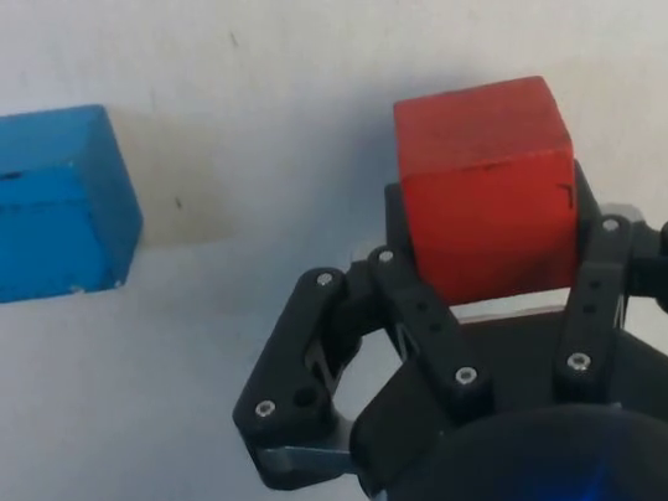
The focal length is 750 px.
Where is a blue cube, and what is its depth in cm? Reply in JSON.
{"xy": [53, 205], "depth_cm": 24.3}
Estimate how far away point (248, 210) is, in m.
0.308
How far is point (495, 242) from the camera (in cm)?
19.8
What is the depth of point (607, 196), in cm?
32.1
